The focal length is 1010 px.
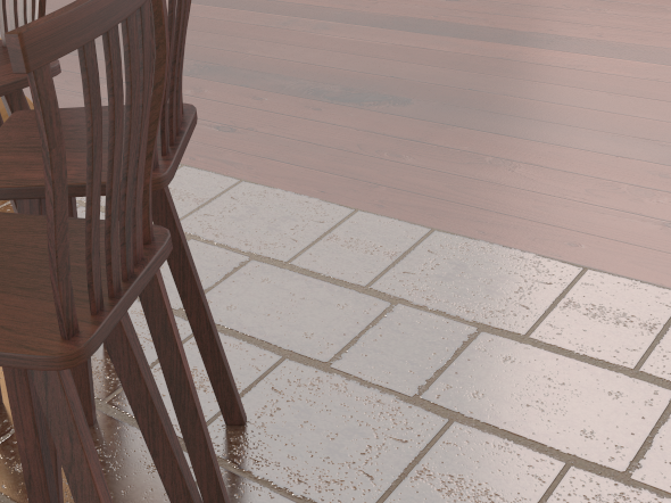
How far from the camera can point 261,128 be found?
420 centimetres

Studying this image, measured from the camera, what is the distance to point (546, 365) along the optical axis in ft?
8.82

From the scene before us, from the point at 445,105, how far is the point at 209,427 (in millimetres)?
2168

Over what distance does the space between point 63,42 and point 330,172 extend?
2.63m

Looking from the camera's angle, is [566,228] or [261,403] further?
[566,228]

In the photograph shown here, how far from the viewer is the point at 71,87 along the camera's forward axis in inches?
190

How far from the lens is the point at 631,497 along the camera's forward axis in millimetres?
2263

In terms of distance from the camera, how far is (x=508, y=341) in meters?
2.79

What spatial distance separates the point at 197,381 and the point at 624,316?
3.92 ft

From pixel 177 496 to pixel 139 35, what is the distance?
926 mm

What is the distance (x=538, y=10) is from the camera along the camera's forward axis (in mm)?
5273

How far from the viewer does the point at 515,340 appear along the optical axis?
9.16 ft

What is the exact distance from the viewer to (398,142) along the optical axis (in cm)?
397

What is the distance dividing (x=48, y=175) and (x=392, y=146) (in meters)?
2.81

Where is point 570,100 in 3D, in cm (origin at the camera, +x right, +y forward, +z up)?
(96, 422, 62)

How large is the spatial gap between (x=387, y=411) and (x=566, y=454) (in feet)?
1.46

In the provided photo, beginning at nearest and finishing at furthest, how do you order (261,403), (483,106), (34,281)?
(34,281)
(261,403)
(483,106)

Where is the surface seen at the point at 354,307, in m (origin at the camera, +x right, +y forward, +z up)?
(0.05, 2.98, -0.17)

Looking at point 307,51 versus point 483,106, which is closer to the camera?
point 483,106

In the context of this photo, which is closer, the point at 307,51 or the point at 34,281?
the point at 34,281

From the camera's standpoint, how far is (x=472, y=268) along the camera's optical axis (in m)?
3.13

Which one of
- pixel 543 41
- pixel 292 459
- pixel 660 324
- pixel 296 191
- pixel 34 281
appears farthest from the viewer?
pixel 543 41

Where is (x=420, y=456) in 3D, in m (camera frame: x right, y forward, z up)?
(0.20, 2.41, -0.49)
